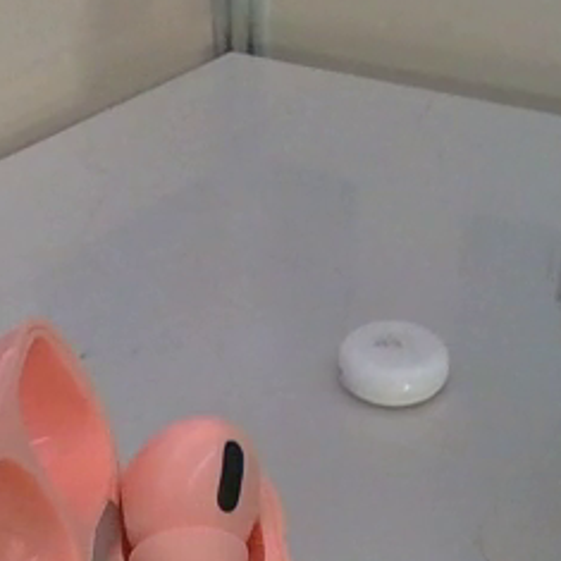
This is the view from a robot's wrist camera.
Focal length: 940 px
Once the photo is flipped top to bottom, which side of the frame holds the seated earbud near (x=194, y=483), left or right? left
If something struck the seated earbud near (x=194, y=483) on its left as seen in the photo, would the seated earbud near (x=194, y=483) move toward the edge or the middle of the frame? the middle
